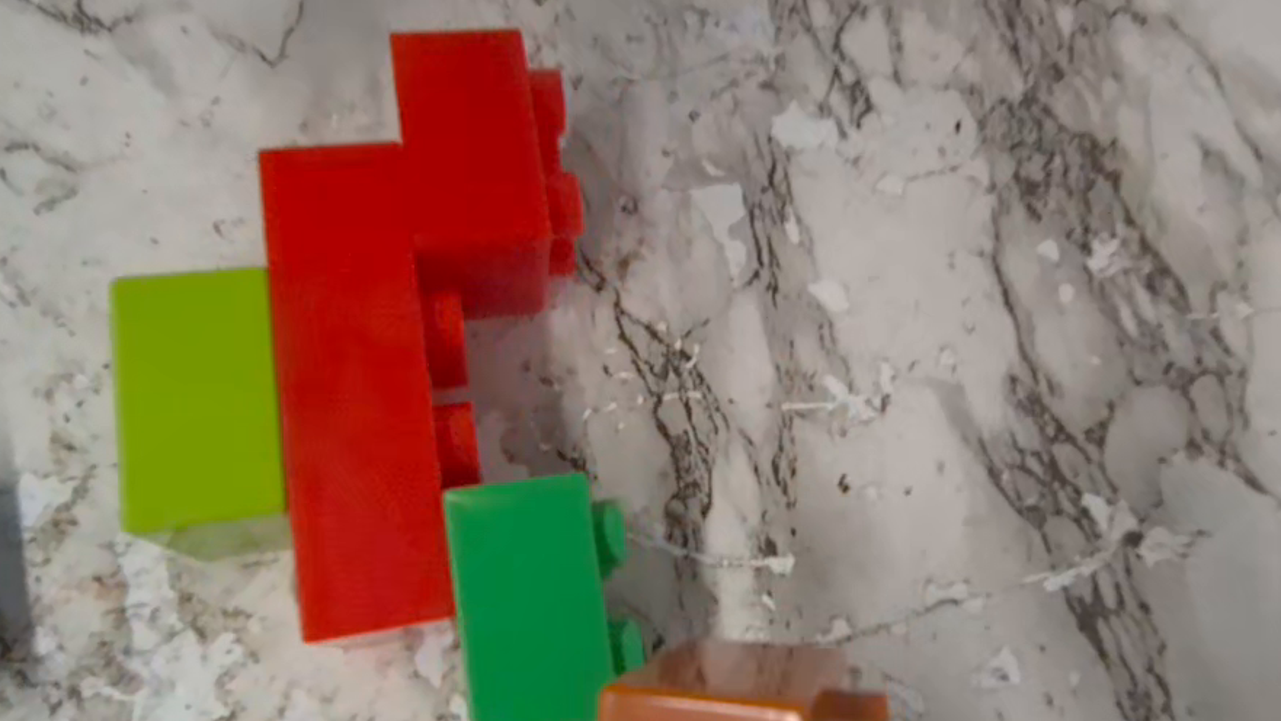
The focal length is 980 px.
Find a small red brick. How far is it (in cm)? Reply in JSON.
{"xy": [476, 166], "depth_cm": 13.8}
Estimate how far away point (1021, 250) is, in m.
0.19
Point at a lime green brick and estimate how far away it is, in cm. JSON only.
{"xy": [194, 400], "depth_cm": 12.6}
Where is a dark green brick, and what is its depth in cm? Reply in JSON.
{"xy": [528, 606], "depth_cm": 12.9}
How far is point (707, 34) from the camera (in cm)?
18.7
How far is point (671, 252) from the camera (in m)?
0.18
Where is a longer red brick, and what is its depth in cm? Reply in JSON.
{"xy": [364, 426], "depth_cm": 12.8}
